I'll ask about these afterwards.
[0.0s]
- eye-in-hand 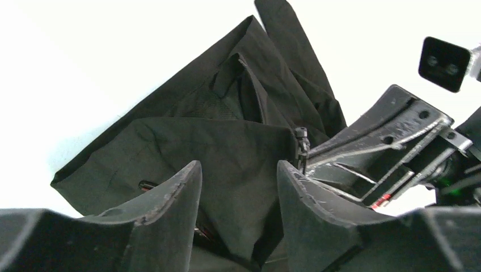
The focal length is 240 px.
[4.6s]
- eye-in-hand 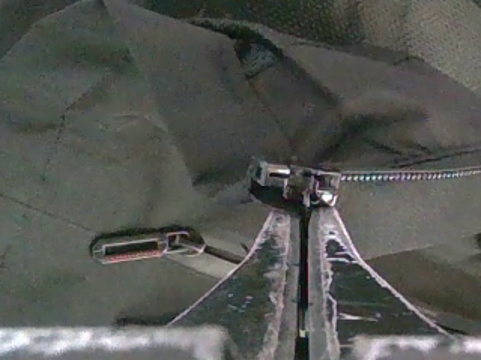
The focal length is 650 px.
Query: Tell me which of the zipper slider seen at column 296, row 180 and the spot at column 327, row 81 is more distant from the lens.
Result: the spot at column 327, row 81
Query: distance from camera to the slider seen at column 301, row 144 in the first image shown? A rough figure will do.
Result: 19 centimeters
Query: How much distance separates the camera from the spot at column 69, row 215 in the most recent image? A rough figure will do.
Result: 22 centimeters
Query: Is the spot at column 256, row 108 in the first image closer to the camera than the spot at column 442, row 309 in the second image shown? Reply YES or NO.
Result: NO
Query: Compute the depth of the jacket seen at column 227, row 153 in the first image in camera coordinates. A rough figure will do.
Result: 24 centimeters
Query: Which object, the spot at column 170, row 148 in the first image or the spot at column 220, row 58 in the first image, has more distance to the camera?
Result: the spot at column 220, row 58 in the first image
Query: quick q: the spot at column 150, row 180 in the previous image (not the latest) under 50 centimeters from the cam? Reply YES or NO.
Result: YES
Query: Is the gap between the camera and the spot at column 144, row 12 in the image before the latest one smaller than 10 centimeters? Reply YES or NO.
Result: NO
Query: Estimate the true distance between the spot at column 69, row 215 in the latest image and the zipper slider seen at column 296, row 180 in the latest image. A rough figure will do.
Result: 11 centimeters
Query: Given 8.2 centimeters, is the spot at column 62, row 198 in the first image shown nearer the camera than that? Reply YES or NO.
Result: NO
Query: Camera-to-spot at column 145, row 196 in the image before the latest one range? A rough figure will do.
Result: 9 centimeters
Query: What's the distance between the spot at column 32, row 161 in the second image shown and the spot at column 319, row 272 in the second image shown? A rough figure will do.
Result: 14 centimeters
